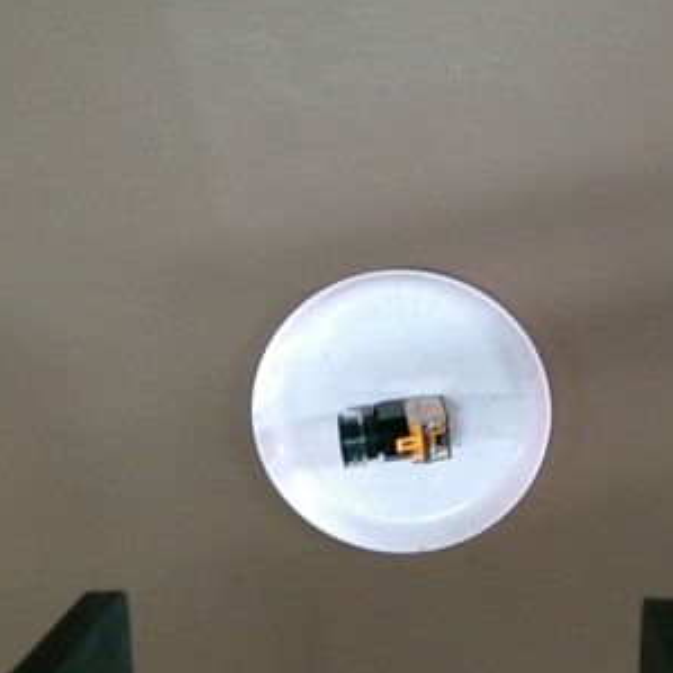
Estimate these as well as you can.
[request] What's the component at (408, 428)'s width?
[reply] about 3.5 centimeters
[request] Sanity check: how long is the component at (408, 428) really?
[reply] about 6.5 centimeters
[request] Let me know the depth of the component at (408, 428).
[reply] about 52.4 centimeters
